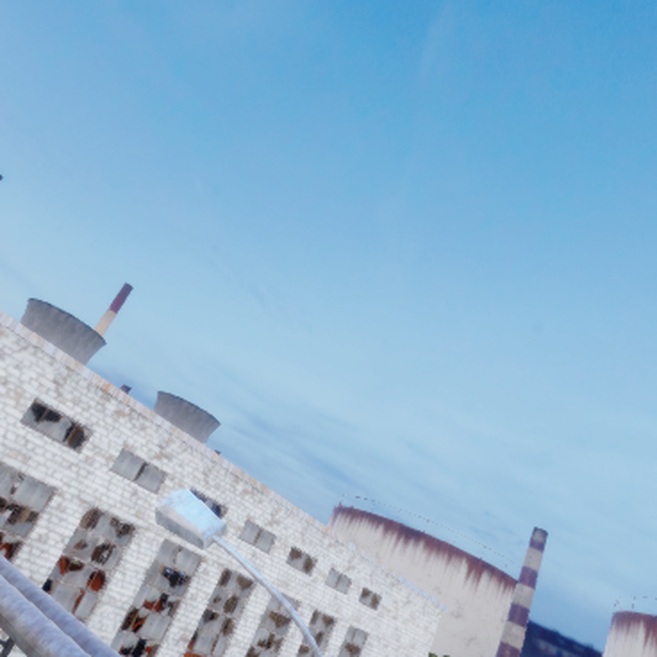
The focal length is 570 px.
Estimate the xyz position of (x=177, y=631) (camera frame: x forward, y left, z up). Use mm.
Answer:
(26729, 7269, -14460)

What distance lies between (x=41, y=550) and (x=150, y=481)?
2573 cm

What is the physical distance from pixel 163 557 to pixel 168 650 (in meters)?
22.8

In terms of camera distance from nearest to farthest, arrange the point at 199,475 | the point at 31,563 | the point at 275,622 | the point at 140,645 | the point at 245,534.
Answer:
the point at 31,563, the point at 199,475, the point at 140,645, the point at 275,622, the point at 245,534

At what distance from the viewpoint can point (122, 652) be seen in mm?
29386

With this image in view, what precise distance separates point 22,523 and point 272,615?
2028 centimetres

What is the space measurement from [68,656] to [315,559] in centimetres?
2789

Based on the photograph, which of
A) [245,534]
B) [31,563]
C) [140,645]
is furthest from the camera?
[245,534]

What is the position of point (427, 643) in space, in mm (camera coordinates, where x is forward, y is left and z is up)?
(46775, -7821, -25626)

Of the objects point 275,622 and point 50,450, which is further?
point 275,622

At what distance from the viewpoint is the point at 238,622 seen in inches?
1180

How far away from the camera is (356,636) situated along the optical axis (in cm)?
4061

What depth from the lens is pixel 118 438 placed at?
77.4 feet

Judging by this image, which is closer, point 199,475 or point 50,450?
point 50,450

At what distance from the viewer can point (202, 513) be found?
6.75 meters

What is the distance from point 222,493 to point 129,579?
5808 mm

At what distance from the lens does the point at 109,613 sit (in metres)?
23.8

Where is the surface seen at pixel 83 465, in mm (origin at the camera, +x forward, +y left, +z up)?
(22416, 9962, -5559)

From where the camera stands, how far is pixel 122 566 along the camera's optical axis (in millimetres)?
24141

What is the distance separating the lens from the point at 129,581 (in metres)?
24.5

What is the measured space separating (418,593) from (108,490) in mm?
30296

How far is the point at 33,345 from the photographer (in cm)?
2056
